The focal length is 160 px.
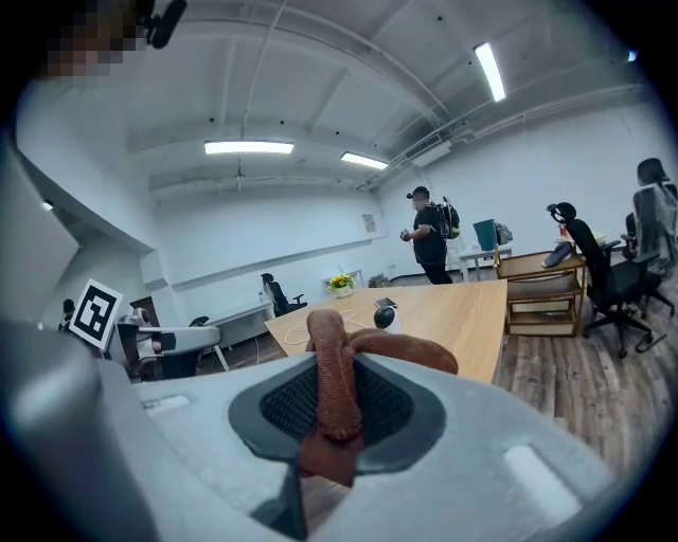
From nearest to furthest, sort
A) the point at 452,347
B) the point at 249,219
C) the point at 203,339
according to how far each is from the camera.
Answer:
the point at 203,339 < the point at 452,347 < the point at 249,219

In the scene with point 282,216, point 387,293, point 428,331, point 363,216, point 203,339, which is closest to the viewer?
point 203,339

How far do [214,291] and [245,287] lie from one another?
1.851 ft

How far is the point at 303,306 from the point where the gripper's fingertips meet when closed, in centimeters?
282.5

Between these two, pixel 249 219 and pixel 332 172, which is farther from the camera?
pixel 332 172

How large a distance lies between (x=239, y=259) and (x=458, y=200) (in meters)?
4.781

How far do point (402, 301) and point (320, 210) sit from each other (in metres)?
3.454

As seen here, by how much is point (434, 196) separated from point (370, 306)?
3.982 meters

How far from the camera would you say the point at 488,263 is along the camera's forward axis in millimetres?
2766

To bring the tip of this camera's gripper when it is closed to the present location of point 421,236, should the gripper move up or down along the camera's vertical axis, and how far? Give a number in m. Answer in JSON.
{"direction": "up", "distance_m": 0.446}

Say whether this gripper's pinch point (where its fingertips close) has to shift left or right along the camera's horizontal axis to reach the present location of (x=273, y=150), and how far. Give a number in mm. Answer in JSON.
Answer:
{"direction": "left", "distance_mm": 937}

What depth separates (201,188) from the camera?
2255 mm

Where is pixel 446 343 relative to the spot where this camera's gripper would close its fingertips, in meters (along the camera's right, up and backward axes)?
(0.263, -0.121, -0.220)

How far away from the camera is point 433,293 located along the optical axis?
0.688m

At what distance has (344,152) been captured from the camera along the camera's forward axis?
7.829 ft

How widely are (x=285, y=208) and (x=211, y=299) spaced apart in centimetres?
233.1

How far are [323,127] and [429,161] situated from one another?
8.507ft

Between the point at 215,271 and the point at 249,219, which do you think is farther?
the point at 249,219

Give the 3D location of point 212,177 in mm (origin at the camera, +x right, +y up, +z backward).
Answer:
(-2271, 1673, -2135)

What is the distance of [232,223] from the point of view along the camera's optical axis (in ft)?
8.640

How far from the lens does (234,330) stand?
100.87 inches

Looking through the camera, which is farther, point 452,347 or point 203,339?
point 452,347

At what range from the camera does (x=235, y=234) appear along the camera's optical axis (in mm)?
2660

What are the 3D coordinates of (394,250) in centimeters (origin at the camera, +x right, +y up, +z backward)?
(166.5, 65.7, -477.0)

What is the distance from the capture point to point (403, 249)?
178.78 inches

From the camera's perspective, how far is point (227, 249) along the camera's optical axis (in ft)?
8.413

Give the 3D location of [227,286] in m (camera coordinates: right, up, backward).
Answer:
(-2.050, -0.267, -2.534)
